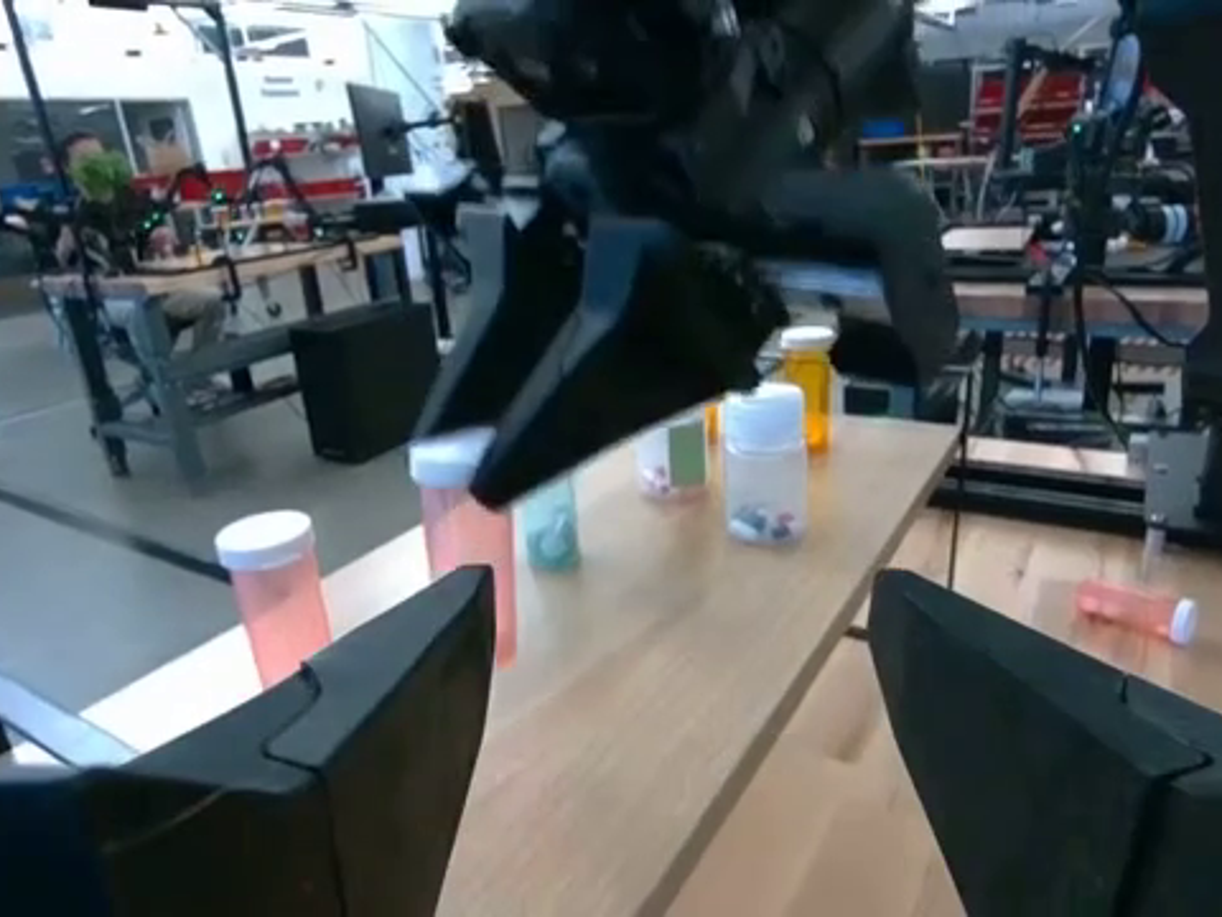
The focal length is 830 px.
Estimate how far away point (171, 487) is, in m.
3.269
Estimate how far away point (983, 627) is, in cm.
8.5
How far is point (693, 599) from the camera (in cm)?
30.4
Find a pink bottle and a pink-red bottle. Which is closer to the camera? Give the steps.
Pink bottle: at (266, 543), depth ≈ 23.3 cm
Pink-red bottle: at (1154, 612), depth ≈ 50.3 cm
Compare the depths: 23.3 < 50.3
Answer: pink bottle
